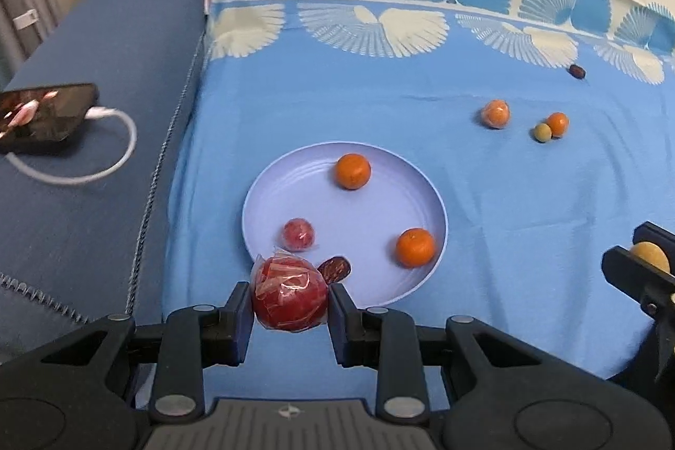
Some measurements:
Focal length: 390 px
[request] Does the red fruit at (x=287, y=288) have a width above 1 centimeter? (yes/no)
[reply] yes
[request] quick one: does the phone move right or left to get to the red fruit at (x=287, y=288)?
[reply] right
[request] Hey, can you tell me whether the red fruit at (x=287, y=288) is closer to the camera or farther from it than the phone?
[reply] closer
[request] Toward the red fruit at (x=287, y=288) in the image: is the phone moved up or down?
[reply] down
